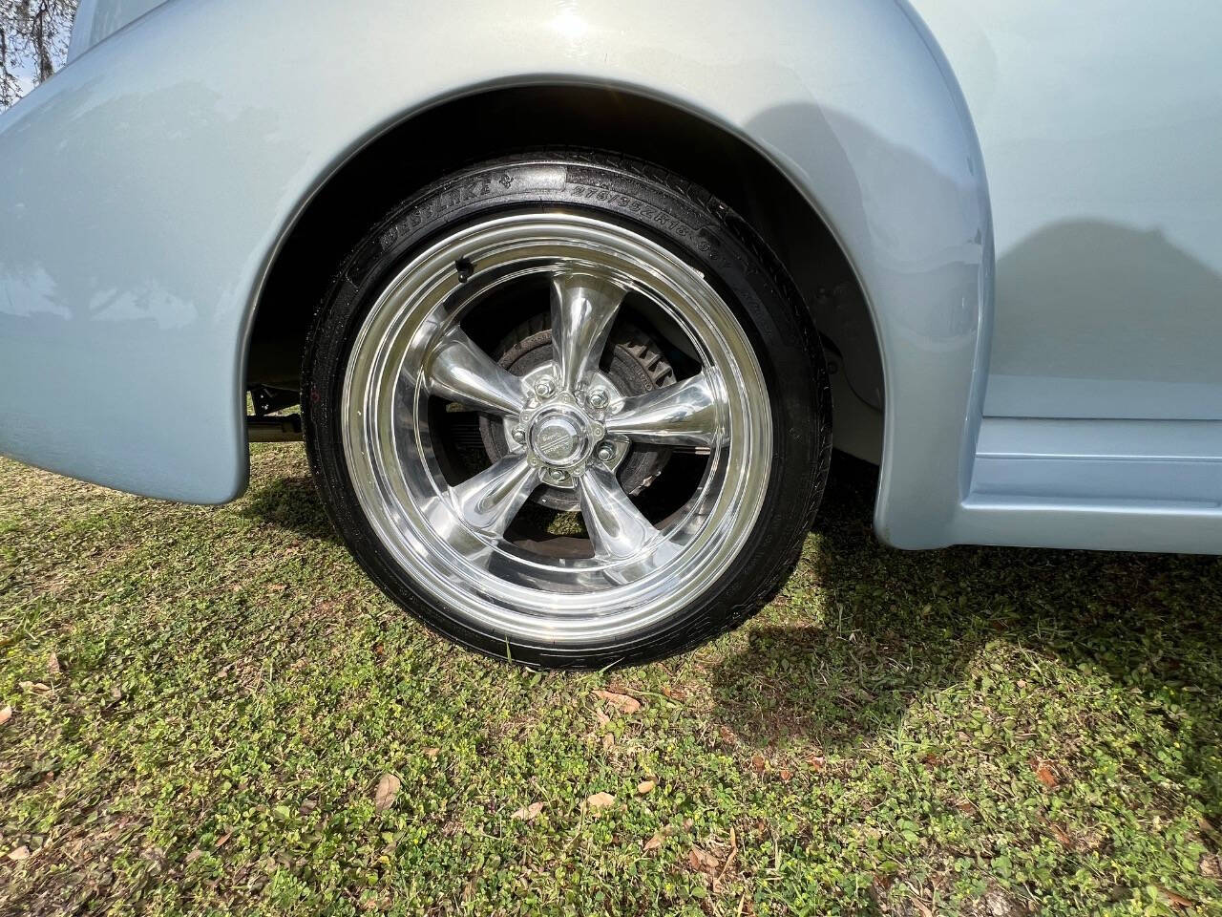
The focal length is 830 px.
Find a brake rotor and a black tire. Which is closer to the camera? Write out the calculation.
Brake rotor: pixel (626, 376), depth ≈ 121.1 cm
Black tire: pixel (687, 241), depth ≈ 95.7 cm
Comparison: 95.7 < 121.1
Answer: black tire
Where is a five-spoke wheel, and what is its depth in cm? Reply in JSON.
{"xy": [549, 435], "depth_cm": 114.6}
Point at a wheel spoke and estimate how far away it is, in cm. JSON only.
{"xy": [580, 323], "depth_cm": 111.9}
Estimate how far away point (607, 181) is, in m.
0.960
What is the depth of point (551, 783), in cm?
97.7
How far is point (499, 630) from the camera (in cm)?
111.6
